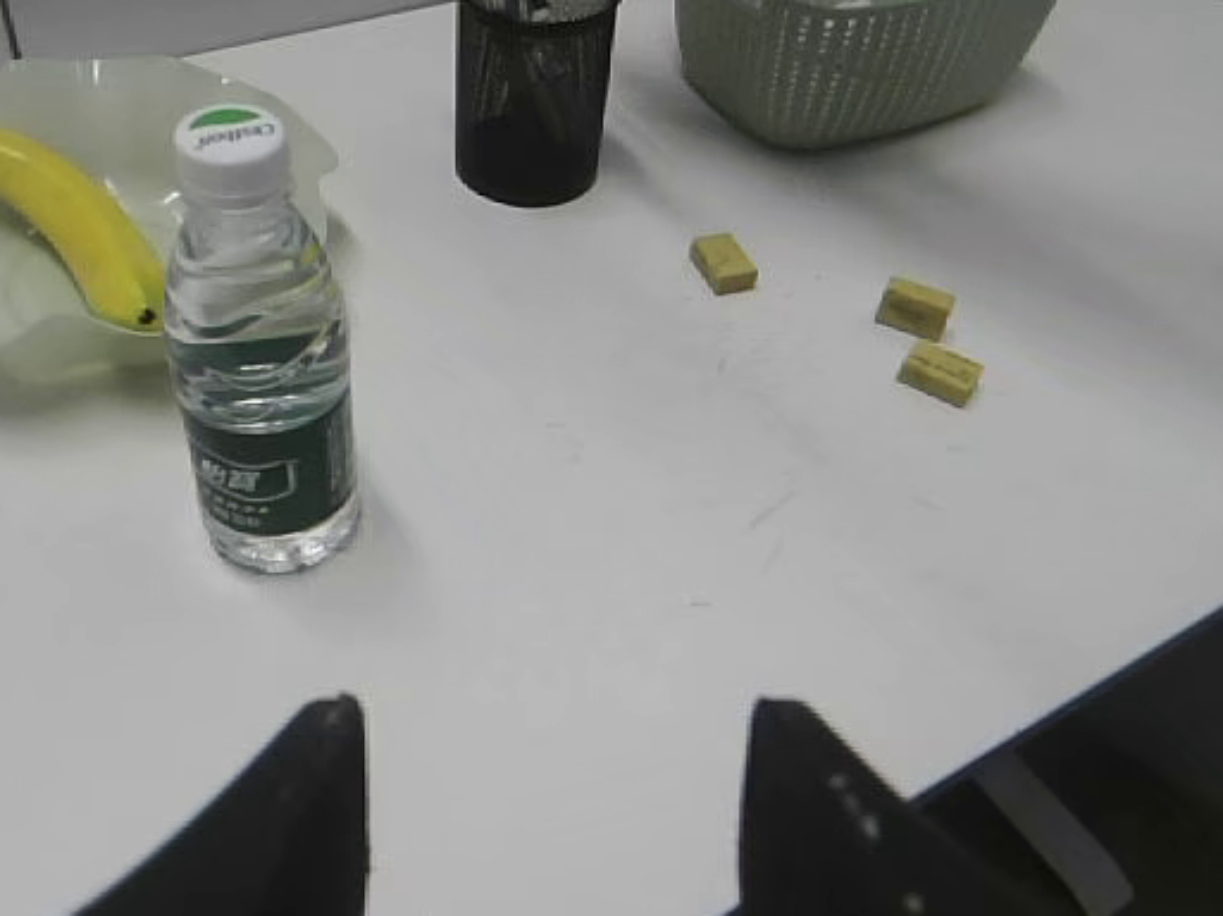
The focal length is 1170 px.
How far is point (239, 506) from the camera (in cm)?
40.6
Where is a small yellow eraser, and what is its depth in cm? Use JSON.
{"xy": [721, 258], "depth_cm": 57.5}
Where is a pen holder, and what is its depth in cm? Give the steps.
Position in the image: (530, 103)
Edges: (455, 66), (606, 87)
Apparent size = sqrt((606 - 455)**2 + (87 - 66)**2) = 152 px
Actual size ~ 7.7 cm
Distance = focal length * actual size / apparent size = 1170 * 7.7 / 152 = 59.3 cm
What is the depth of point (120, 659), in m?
0.41
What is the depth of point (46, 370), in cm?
48.4
